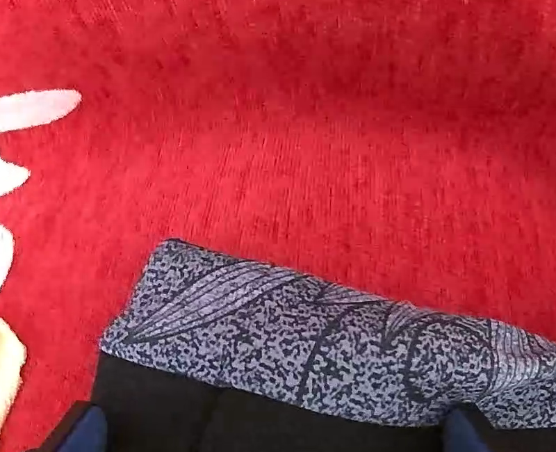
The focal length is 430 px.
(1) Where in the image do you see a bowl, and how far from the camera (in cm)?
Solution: I can't tell, because I don't see any bowl.
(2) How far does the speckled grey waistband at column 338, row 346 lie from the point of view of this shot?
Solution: The z-distance from the camera to the speckled grey waistband at column 338, row 346 is 11.4cm.
